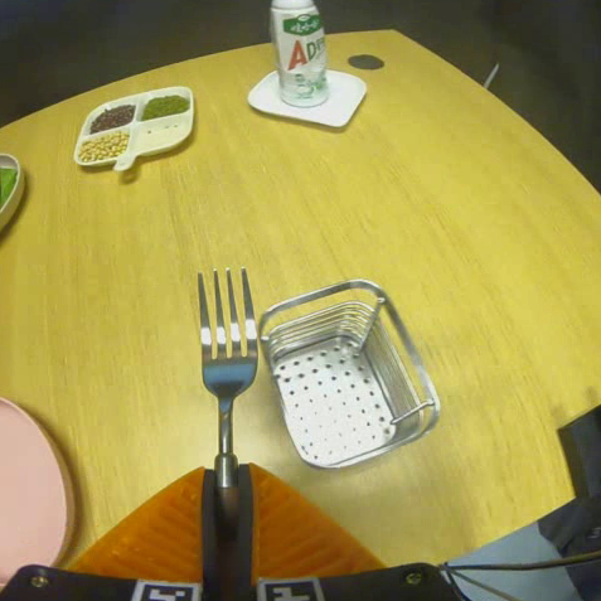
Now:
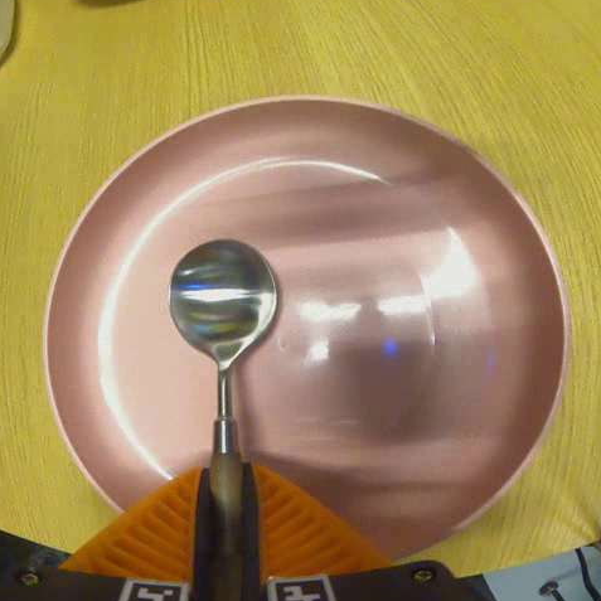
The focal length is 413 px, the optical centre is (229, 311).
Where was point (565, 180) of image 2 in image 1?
[107, 407]
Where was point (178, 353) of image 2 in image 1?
out of view
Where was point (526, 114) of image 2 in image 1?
[97, 365]
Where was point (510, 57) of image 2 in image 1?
[108, 316]
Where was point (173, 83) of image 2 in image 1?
out of view
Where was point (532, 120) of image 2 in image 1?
[99, 368]
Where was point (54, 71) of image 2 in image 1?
out of view
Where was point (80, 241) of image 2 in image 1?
out of view
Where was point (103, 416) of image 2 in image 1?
out of view
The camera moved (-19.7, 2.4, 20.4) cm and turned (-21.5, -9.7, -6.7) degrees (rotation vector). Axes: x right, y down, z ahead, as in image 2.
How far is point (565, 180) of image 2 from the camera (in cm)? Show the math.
Same point in image 1: (107, 407)
Lens distortion: too large to triangulate
Depth ≈ 13.1 cm
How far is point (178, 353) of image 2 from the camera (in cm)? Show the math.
Same point in image 1: out of view, so can't triangulate
Depth ≈ 17.2 cm
